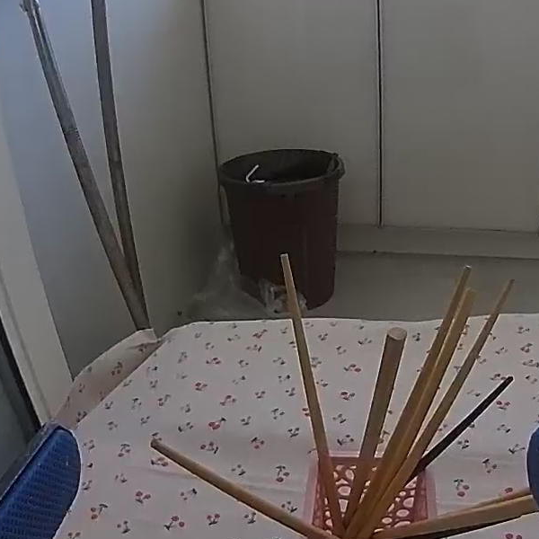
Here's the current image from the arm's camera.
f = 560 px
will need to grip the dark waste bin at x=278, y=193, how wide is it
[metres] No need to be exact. 0.21
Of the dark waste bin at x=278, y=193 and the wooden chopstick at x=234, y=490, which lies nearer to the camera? wooden chopstick
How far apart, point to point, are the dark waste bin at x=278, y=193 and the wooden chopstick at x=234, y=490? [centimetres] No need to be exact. 83
